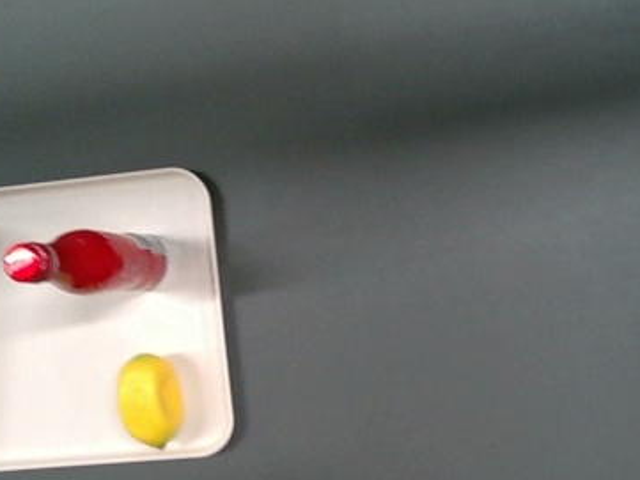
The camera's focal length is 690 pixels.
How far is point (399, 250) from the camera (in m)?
0.622
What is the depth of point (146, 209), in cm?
63.8
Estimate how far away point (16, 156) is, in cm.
64.5
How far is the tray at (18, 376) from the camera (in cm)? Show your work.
True span ≈ 27.0 cm
Opposite edges: (20, 187), (52, 466)
Apparent span = √((52 − 20)² + (466 − 187)²) = 281 px
Depth = focal length × true span ÷ apparent span = 690 × 27.0 ÷ 281 = 66.3 cm
